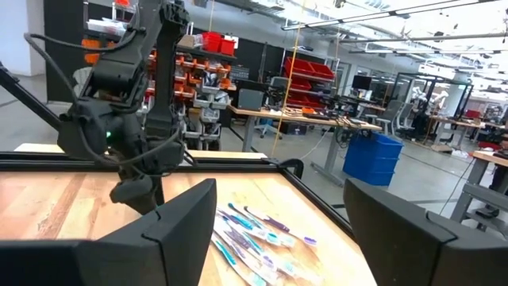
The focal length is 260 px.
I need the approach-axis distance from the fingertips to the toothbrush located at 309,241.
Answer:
About 310 mm.
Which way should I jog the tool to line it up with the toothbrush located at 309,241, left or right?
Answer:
I'd say right.
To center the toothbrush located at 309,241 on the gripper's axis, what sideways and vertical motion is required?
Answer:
It's 97 mm right and 301 mm down.
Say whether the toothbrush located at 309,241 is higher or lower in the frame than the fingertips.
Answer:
The toothbrush located at 309,241 is lower in the frame.
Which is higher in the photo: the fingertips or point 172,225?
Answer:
In the photo, the fingertips appear higher than point 172,225.
